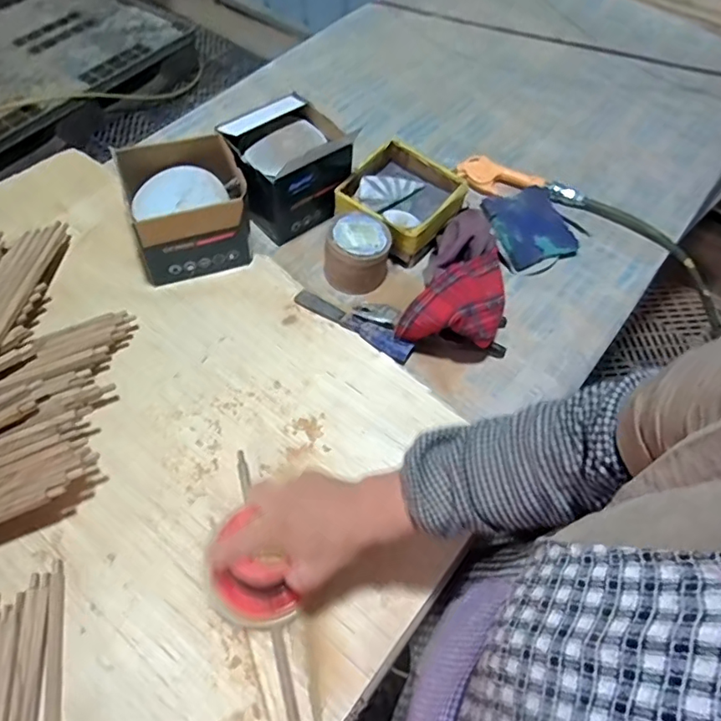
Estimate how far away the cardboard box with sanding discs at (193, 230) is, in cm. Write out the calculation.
Edges: (170, 141), (202, 276)
Real span ≈ 18.1 cm
Apparent span = √((202 - 170)² + (276 - 141)²) = 139 px
Focal length ≈ 540 px
Distance from the camera = focal length × real span / apparent span = 540 × 18.1 / 139 = 70.3 cm
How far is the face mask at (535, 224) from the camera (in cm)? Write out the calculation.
Edges: (495, 196), (525, 270)
Real span ≈ 11.6 cm
Apparent span = √((525 - 495)² + (270 - 196)²) = 80 px
Distance from the camera = focal length × real span / apparent span = 540 × 11.6 / 80 = 78.3 cm
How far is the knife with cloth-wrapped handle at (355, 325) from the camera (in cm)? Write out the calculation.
Edges: (302, 290), (411, 355)
Real span ≈ 16.1 cm
Apparent span = √((411 - 302)² + (355 - 290)²) = 127 px
Distance from the camera = focal length × real span / apparent span = 540 × 16.1 / 127 = 68.5 cm
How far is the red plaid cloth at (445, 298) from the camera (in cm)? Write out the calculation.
Edges: (399, 319), (502, 319)
Real span ≈ 12.9 cm
Apparent span = 502 - 399 = 103 px
Distance from the camera = focal length × real span / apparent span = 540 × 12.9 / 103 = 67.6 cm
